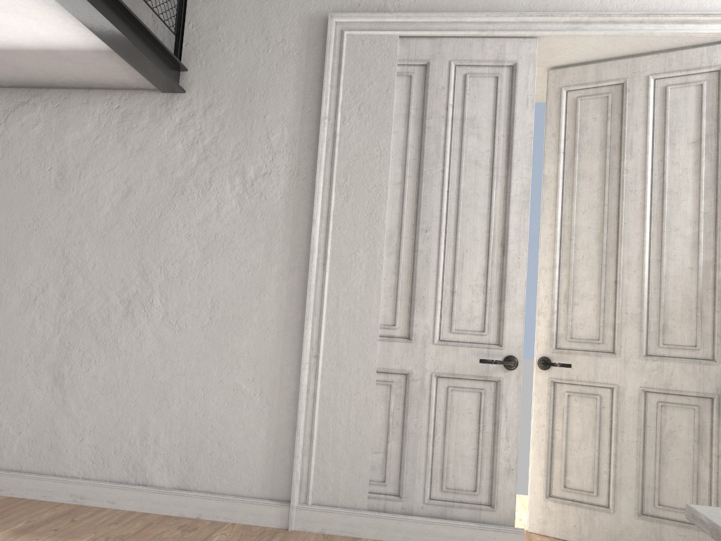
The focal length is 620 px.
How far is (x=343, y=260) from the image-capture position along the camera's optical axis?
3531 mm

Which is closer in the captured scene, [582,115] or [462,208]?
[462,208]

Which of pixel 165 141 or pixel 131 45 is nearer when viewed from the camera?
pixel 131 45

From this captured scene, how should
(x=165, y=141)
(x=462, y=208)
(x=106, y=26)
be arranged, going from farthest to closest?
(x=165, y=141) → (x=462, y=208) → (x=106, y=26)

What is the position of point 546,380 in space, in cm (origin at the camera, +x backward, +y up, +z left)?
(-369, -62, -110)

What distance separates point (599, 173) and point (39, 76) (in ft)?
11.0

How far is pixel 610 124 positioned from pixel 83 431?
3573 millimetres

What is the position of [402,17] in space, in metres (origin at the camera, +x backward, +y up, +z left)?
(-3.59, 1.49, -0.24)

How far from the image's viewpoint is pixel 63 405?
3673 millimetres

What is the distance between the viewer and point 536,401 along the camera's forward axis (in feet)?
12.2

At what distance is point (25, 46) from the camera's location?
3286 millimetres

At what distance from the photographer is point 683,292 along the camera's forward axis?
3.39 metres

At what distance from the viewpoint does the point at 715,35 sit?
3375 millimetres

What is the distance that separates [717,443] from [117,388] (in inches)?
129

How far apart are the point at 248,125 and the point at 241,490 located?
2.10 m

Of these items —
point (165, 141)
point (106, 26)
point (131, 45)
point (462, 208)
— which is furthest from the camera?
point (165, 141)

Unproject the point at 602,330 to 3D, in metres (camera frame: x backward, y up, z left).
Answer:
(-3.58, -0.31, -1.39)

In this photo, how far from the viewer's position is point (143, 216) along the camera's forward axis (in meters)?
3.72

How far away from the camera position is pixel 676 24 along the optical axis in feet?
11.2

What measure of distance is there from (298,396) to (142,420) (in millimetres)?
931

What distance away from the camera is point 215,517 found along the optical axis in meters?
3.46

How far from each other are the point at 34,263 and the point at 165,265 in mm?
842

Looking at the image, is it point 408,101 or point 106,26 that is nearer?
point 106,26
